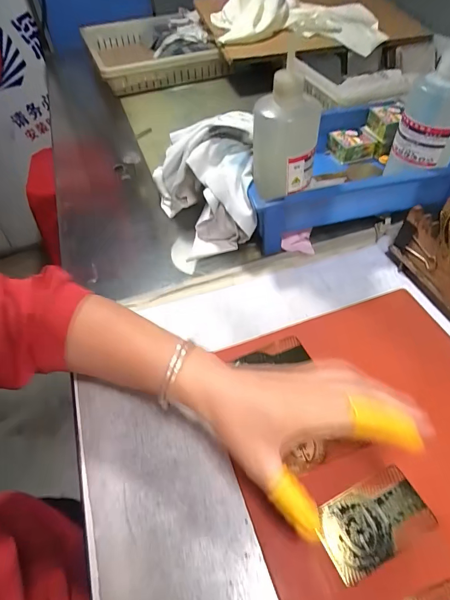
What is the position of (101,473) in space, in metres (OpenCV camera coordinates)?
(-0.107, 0.150, 0.307)

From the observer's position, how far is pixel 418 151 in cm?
42.7

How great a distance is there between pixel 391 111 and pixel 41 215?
3.794 feet

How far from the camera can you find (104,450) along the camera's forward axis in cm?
31.9

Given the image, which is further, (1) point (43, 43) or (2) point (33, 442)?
(1) point (43, 43)

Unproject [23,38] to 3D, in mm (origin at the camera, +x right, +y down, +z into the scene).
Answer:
(-727, -947, 1280)

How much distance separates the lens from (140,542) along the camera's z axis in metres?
0.274

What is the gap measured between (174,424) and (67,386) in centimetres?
100.3

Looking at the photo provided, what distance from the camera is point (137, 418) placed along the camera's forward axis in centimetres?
33.8

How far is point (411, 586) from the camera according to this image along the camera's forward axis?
0.810 feet

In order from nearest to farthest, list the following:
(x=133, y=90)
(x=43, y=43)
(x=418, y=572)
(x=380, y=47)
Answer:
(x=418, y=572), (x=380, y=47), (x=133, y=90), (x=43, y=43)

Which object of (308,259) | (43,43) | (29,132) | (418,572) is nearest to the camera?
(418,572)

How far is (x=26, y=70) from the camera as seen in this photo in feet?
4.481

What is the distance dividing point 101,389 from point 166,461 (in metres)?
0.101

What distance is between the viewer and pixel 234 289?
43.7cm

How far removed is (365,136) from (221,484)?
53.0 centimetres

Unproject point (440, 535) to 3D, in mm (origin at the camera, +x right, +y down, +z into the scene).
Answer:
(162, 177, 266)

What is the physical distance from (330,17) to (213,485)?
40.03 inches

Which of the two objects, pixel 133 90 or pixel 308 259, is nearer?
pixel 308 259

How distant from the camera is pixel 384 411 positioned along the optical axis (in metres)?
0.226

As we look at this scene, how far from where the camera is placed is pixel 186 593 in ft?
0.834

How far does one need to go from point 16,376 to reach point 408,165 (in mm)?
481

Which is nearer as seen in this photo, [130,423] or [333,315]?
[130,423]
